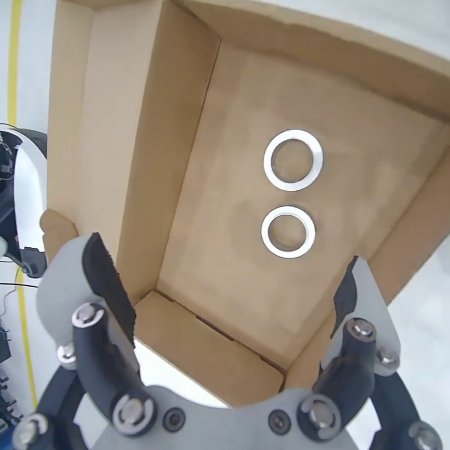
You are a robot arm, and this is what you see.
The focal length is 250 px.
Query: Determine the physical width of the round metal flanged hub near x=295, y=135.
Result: 4.9 centimetres
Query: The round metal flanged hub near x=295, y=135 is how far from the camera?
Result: 20.0 centimetres
